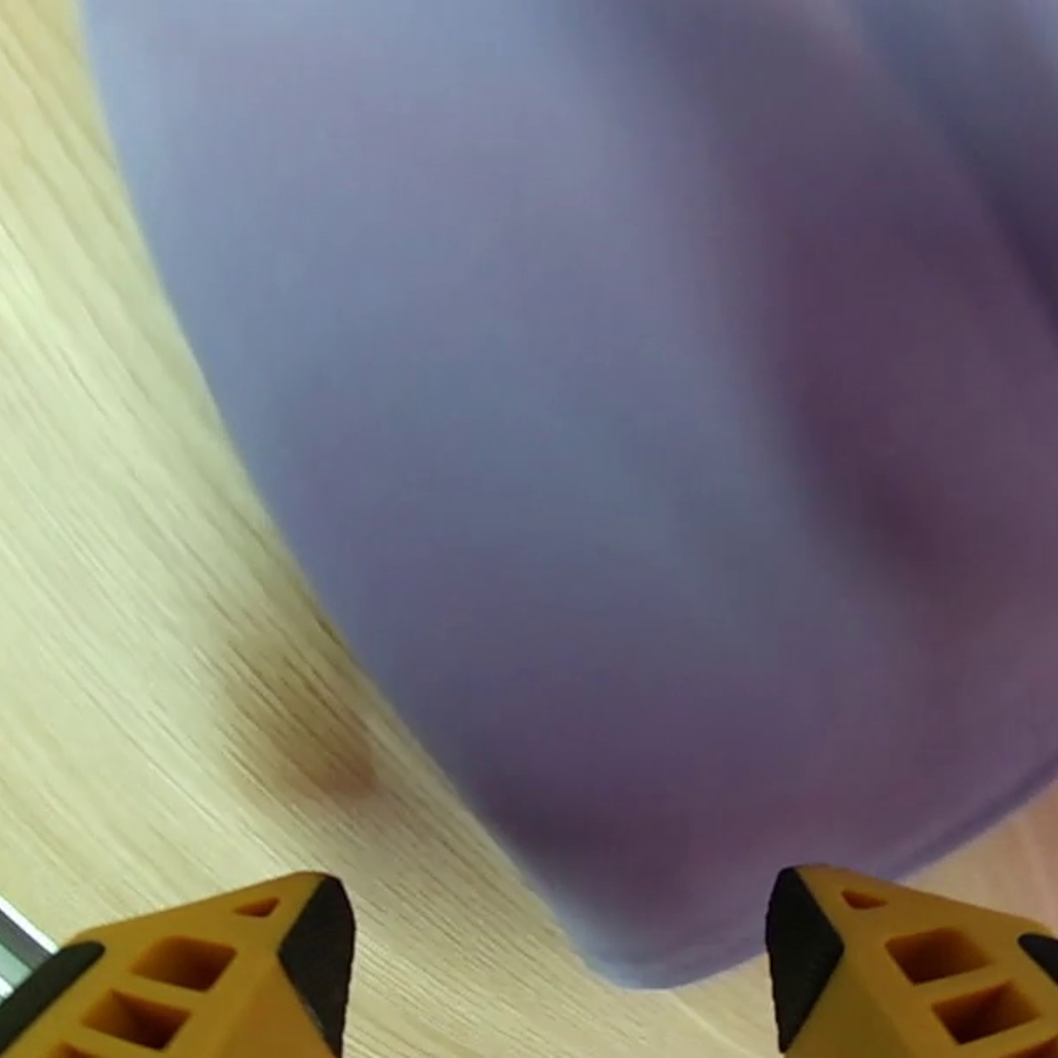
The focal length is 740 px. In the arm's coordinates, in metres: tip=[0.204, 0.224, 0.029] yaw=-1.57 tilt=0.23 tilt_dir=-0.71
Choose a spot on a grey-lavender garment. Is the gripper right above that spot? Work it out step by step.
Grey-lavender garment: at (717, 383)
Spot straight below the gripper: (544, 815)
Gap right in the picture ≈ 0.023 m
Gap up in the picture ≈ 0.066 m
Picture right, in the arm's axes = (cos(yaw), sin(yaw)) = (cos(-1.57), sin(-1.57)) = (0.001, -1.000)
Picture up, in the arm's axes = (-sin(yaw), cos(yaw)) = (1.000, 0.001)
Move = gap right × picture right + gap up × picture up = 0.023 × (0.001, -1.000) + 0.066 × (1.000, 0.001) = (0.066, -0.023) m
New position = tip + move = (0.204, 0.224) + (0.066, -0.023) = (0.270, 0.201) m
Distance to move = √(0.066² + (-0.023)²) = 0.070 m
Lined up (within 0.02 m)? 0.070 ≥ 0.02, so no
